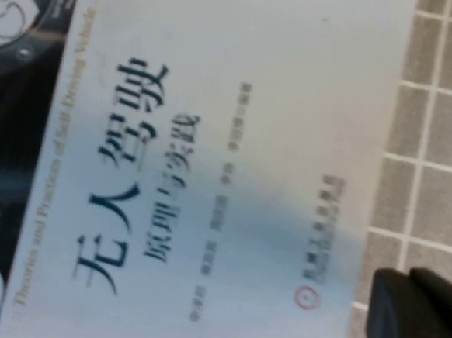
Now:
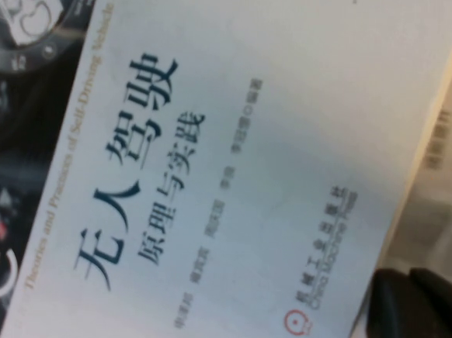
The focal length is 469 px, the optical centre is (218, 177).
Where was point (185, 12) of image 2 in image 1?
out of view
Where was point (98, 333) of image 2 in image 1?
out of view
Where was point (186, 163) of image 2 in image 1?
moved
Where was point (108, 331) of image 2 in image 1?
out of view
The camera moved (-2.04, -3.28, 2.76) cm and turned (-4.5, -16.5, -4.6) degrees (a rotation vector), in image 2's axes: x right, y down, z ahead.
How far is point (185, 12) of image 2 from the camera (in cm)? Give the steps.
Same point in image 1: out of view, so can't triangulate
Depth ≈ 12.6 cm
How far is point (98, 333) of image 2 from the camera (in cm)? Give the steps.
Same point in image 1: out of view, so can't triangulate
Depth ≈ 13.9 cm
